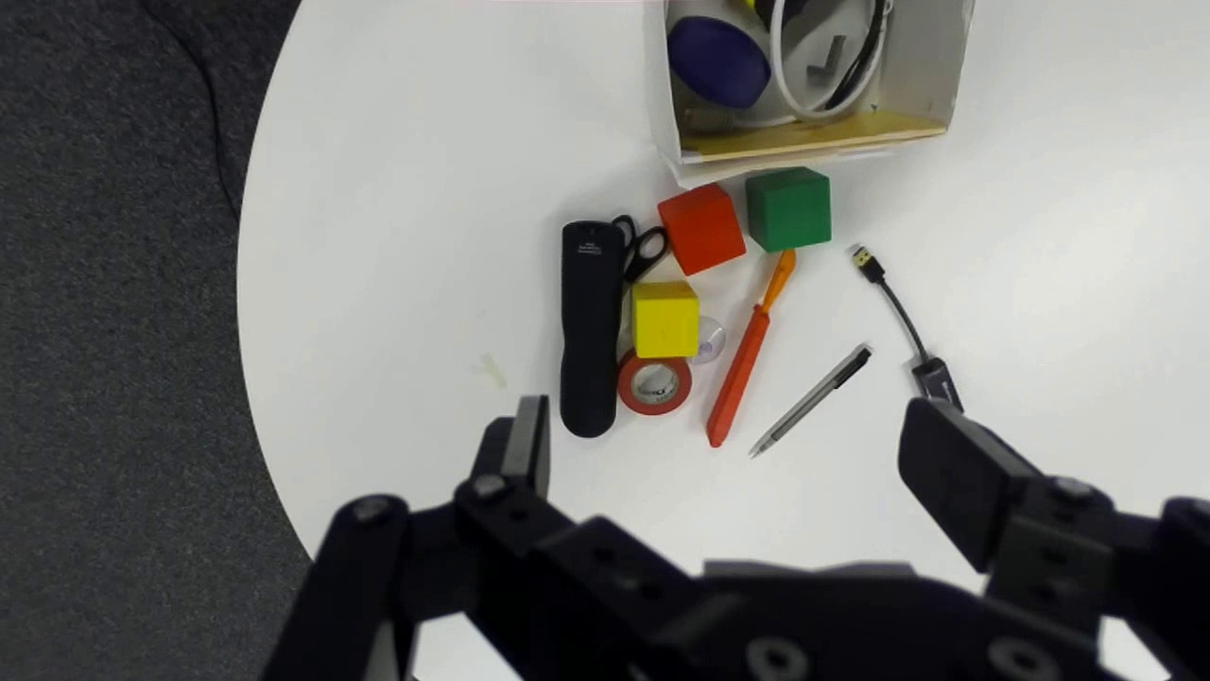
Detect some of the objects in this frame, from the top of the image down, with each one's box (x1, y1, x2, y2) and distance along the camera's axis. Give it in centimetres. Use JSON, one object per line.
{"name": "white cable", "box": [769, 0, 892, 120], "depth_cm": 44.6}
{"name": "cardboard box", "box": [644, 0, 975, 187], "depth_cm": 45.2}
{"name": "black adapter cable", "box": [824, 0, 889, 110], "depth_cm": 46.3}
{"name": "green cube", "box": [746, 167, 832, 253], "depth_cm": 47.9}
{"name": "red cube", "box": [658, 183, 746, 275], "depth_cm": 48.0}
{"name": "black scissors", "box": [612, 215, 669, 285], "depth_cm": 53.5}
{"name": "black remote control", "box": [560, 221, 627, 438], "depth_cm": 50.3}
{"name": "black adapter cable", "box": [853, 247, 963, 410], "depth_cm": 58.5}
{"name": "orange knife", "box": [707, 249, 796, 447], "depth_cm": 58.6}
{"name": "yellow cube", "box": [631, 281, 700, 358], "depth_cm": 50.6}
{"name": "silver pen", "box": [750, 343, 872, 459], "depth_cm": 58.7}
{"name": "red tape roll", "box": [618, 350, 692, 415], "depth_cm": 58.6}

